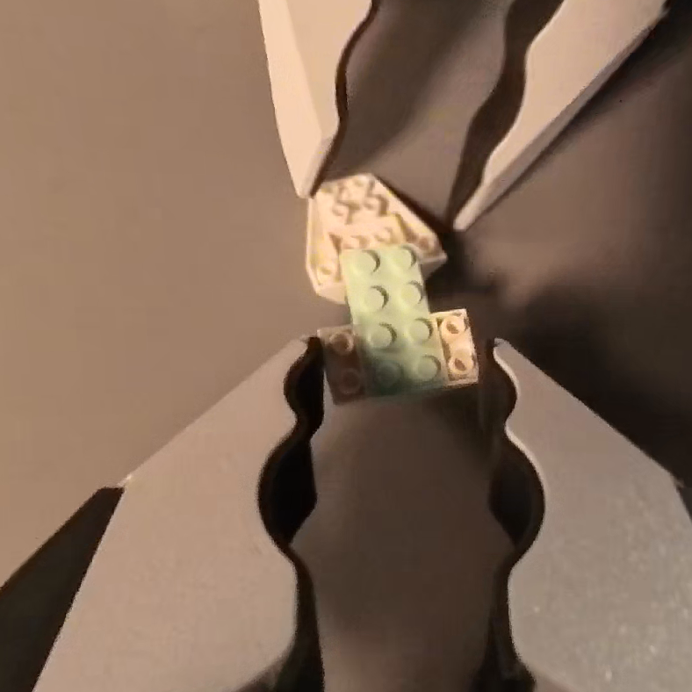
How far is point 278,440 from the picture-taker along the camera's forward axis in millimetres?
103

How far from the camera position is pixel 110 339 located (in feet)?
0.554

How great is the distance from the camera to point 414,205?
7.28 inches

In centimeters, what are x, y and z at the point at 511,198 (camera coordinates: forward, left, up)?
(18.8, -4.5, 3.8)

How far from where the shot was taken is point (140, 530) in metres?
0.088

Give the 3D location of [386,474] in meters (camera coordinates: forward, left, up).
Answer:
(0.164, -0.010, -0.031)

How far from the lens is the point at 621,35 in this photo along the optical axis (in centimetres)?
13.5

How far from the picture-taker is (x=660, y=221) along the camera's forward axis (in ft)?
0.623

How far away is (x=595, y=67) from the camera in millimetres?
140

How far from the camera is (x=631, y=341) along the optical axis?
0.179 metres

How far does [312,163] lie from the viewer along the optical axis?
0.522 feet
